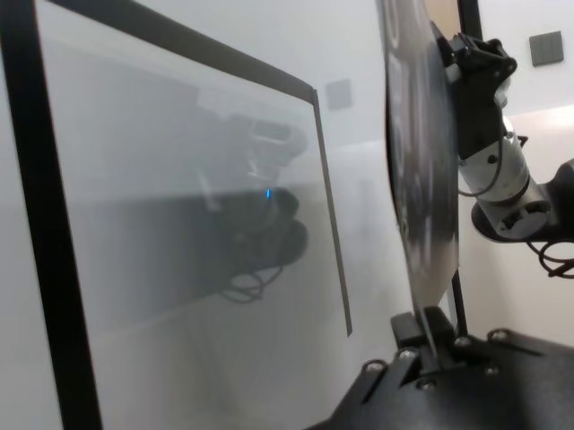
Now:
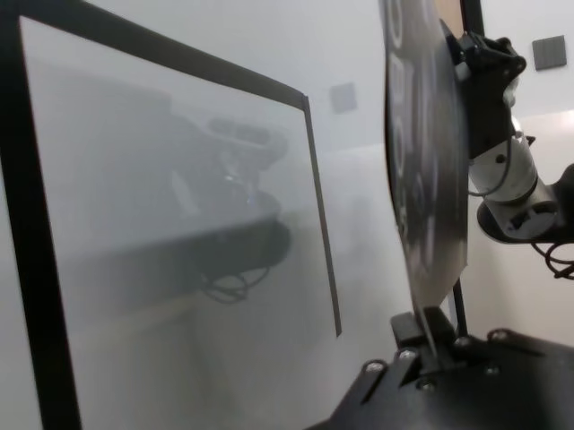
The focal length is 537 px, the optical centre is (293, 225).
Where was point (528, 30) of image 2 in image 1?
[524, 26]
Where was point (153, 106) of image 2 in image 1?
[170, 96]
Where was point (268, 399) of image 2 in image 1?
[285, 402]
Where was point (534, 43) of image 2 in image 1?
[530, 39]
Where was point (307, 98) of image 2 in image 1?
[315, 91]
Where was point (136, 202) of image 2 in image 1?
[155, 198]
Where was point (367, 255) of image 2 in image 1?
[374, 253]
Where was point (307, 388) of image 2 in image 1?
[320, 389]
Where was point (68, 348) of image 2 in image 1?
[90, 351]
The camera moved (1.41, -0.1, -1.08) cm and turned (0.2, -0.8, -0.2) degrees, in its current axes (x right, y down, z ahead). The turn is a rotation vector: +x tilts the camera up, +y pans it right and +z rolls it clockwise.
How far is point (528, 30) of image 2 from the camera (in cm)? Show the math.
Same point in image 1: (524, 26)
Lens distortion: small
With the camera's turn undone = (524, 26) rotated by (-0.2, 0.8, 0.2) degrees = (533, 28)
Disparity in x = 533 − 528 = 5 px, too small to triangulate
Estimated depth ≈ 162.7 cm
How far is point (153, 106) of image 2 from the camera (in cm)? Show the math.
Same point in image 1: (170, 96)
Lens distortion: small
With the camera's turn undone = (170, 96) rotated by (-0.2, 0.8, 0.2) degrees = (178, 98)
Disparity in x = 178 − 153 = 25 px
Pixels from centre = 178 − 293 = -115 px
Depth = (focal length × move right − pixels from centre × move ahead) / disparity = (537 × 1.41 − (-115) × (-1.08)) / 25 = (757.17 − 124.2) / 25 = 632.97 / 25 = 25.3 cm
